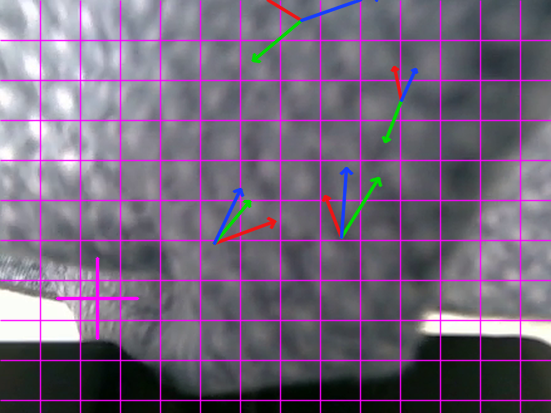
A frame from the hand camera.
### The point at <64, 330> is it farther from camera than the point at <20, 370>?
yes

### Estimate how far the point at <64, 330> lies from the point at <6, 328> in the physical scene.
0.8 inches

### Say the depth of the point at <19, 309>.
6.9 inches

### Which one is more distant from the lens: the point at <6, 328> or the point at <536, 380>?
the point at <6, 328>

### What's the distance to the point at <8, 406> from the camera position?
1.3 inches

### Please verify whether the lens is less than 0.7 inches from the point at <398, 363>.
no

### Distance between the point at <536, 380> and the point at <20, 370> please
1.4 inches

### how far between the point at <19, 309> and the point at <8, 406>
6.4 inches

